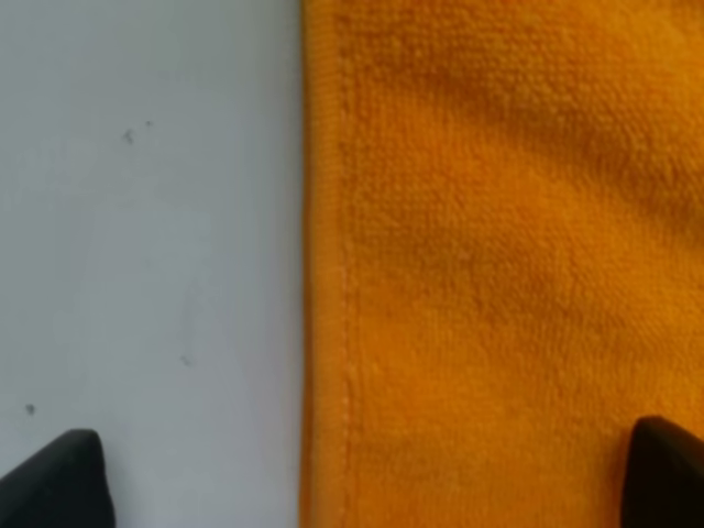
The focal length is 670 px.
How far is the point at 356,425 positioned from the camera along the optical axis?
4.65 inches

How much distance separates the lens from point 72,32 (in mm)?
108

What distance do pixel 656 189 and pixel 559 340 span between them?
30 mm

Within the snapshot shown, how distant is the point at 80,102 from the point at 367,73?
0.05 metres

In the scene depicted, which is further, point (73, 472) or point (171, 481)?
point (171, 481)

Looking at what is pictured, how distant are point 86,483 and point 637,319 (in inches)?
3.73

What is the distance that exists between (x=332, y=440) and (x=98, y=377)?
0.05 meters

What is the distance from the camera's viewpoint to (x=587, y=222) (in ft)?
0.38

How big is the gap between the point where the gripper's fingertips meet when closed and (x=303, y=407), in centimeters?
1.5

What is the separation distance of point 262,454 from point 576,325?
0.213 feet

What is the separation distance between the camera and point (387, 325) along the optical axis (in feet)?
0.38

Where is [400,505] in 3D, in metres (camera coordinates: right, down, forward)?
(0.008, 0.043, 0.122)

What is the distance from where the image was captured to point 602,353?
12.1 centimetres

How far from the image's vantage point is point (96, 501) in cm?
10.4

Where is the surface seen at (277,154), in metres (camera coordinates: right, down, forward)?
(-0.013, -0.019, 0.114)

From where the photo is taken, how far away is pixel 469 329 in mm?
119

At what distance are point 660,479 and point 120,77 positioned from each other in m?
0.11

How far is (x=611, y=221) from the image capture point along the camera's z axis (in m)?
0.12

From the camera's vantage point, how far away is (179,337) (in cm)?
12.5

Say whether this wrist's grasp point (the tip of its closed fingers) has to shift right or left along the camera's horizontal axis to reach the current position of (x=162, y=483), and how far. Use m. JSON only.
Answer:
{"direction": "left", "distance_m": 0.041}

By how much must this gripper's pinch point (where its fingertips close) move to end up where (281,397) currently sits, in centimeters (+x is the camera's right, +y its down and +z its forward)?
(-1.7, -0.4, 0.9)

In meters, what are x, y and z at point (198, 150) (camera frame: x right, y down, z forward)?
(-0.026, -0.019, 0.114)
